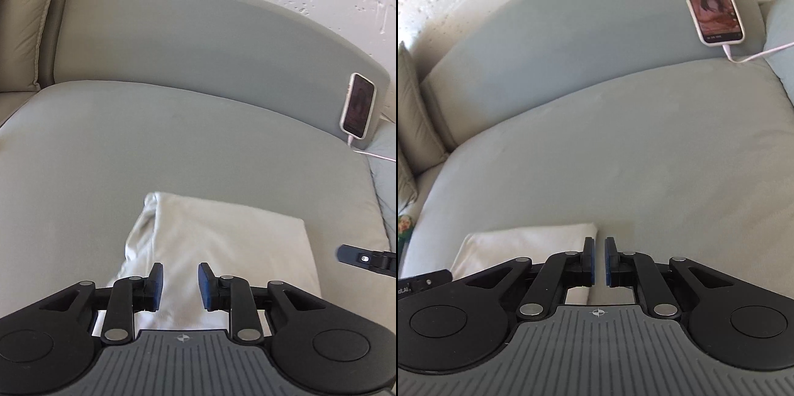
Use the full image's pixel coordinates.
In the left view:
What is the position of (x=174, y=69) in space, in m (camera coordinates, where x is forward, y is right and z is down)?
(0.442, -0.047, -0.286)

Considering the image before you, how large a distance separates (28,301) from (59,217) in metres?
0.101

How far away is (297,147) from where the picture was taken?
390 mm

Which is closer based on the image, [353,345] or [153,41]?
[353,345]

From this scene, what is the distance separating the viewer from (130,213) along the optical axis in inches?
9.55

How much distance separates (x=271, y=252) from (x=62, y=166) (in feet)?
0.948

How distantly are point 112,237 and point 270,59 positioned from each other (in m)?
0.466

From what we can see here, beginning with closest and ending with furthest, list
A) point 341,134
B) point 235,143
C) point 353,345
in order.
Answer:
1. point 353,345
2. point 235,143
3. point 341,134

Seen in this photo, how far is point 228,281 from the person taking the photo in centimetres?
9.9

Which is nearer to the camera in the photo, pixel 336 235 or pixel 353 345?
pixel 353 345

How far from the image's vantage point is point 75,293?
0.078 m

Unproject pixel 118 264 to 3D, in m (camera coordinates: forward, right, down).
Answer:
(0.202, -0.076, 0.064)

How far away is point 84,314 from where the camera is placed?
66mm

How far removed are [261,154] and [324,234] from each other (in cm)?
15.9

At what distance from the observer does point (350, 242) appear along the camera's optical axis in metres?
0.281

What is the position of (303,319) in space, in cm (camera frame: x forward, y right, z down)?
(6.1, 3.6, 3.9)

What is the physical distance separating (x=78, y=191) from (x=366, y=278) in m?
0.406

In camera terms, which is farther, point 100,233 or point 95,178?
point 95,178

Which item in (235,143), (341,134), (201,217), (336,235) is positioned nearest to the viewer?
(201,217)

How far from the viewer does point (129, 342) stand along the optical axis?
5.4cm

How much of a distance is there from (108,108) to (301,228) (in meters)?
0.367

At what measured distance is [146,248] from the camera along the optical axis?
0.205 meters

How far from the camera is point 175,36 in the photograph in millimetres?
404
